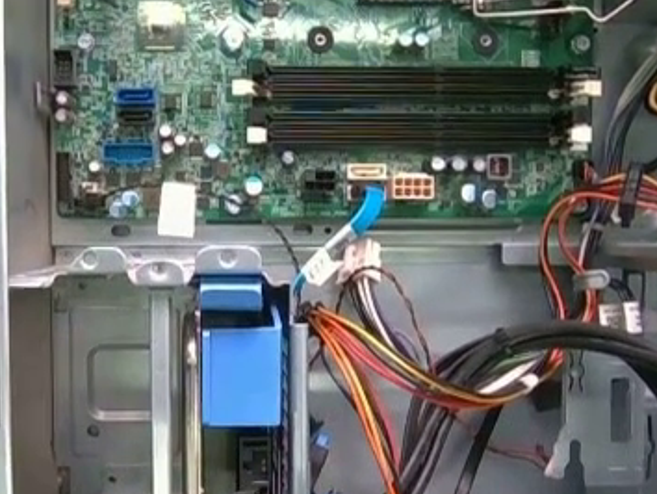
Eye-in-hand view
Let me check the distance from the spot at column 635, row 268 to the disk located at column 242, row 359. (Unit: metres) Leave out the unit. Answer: 0.198
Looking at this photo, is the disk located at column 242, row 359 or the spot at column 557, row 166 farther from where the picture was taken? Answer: spot at column 557, row 166
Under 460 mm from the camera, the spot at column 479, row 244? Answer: Yes.
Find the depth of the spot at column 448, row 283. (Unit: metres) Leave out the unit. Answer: 0.360
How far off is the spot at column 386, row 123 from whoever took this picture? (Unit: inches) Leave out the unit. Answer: 13.3
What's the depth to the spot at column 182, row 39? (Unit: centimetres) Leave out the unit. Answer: 33.1
